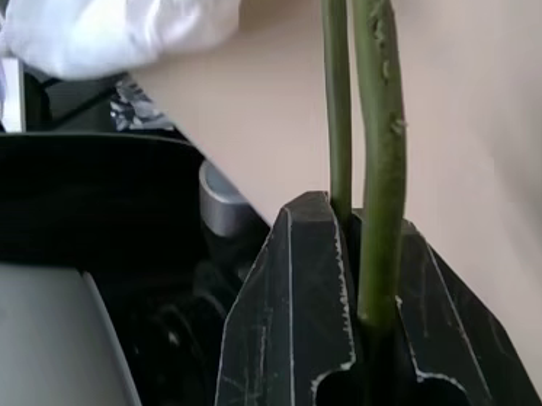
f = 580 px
### So which is further, the spot at pixel (244, 341) or the spot at pixel (478, 28)?
spot at pixel (478, 28)

### Camera distance of the spot at pixel (462, 299)? Give it in metres.
0.066

### The spot at pixel (478, 28) from the spot at pixel (369, 261), distance? Give it in metres.
0.075

### For this image, determine the depth of the spot at pixel (218, 63). Give it in metres.
0.205

### Tell me the distance between the camera and the spot at pixel (369, 261). Give it in metres.
0.065

### What's the depth of the spot at pixel (343, 149) in this frame? Give it in metres.
0.090

### I'd like the distance from the camera to the spot at pixel (397, 131). Give it in metres.
0.060

